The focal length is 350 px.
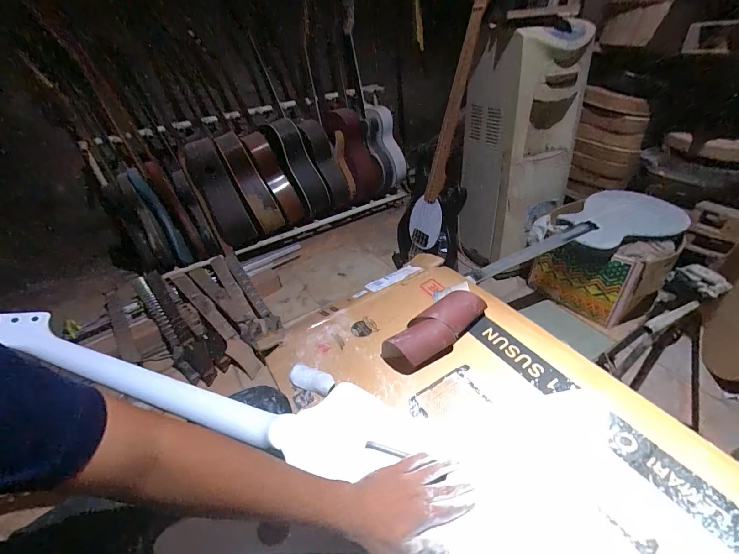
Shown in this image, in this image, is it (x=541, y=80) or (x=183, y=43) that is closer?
(x=541, y=80)

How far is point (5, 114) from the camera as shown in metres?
1.355

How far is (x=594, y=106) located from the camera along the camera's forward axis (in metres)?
1.294

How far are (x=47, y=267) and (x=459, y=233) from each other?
184.9 cm

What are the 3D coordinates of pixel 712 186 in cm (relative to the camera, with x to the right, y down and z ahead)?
(114.2, -30.2, 116.8)

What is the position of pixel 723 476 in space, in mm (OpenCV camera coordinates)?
(506, 285, 501)

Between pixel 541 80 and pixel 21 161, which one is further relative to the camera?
pixel 21 161

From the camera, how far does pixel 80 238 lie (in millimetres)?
1623

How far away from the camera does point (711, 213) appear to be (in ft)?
3.672

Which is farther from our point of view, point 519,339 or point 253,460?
point 519,339

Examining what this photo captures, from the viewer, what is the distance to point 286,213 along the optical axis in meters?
1.817

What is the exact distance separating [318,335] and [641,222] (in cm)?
114.5

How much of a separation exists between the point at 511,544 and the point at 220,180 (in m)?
1.684

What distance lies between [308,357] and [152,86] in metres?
1.465

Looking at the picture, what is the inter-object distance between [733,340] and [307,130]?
1757mm

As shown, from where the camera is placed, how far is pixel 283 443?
1.695 ft

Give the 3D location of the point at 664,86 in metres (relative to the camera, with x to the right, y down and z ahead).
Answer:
(0.984, -0.634, 1.169)

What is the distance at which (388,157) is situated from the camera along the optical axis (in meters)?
2.060

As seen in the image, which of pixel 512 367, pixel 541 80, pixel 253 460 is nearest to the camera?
pixel 253 460

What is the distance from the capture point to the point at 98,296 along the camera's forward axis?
152.3cm

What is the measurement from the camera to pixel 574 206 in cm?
133.7

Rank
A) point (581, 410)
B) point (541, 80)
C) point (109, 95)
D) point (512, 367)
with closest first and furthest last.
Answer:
point (581, 410) → point (512, 367) → point (541, 80) → point (109, 95)

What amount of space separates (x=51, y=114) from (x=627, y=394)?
2.050 metres
